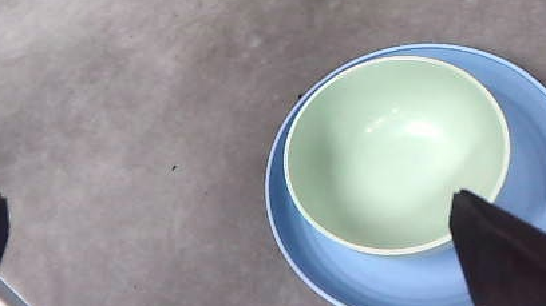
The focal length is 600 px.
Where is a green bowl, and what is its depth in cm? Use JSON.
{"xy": [403, 131], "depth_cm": 43.1}
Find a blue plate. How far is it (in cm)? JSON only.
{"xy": [419, 289], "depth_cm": 36.8}
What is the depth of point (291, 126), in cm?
45.4
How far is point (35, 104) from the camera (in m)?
0.624
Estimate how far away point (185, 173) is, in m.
0.495
